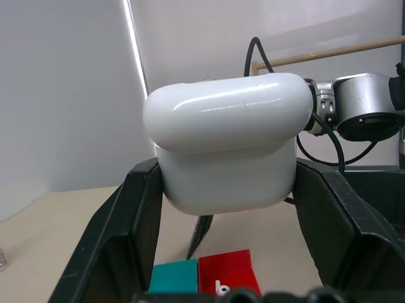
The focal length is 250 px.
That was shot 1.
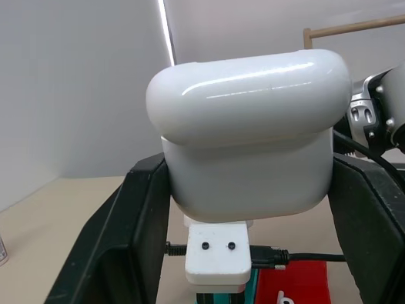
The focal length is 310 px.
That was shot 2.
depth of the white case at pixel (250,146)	8.3 centimetres
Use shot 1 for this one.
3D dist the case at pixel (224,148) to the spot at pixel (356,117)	25.6 centimetres
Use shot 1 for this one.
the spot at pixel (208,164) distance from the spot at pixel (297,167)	3.5 centimetres
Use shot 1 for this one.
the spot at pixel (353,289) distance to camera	6.4 centimetres
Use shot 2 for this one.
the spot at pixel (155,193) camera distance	7.9 centimetres
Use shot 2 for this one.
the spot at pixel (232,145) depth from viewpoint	8.2 centimetres
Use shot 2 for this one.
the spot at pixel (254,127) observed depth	7.4 centimetres
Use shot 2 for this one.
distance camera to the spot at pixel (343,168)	8.4 centimetres
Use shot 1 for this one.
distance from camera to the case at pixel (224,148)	8.0 centimetres
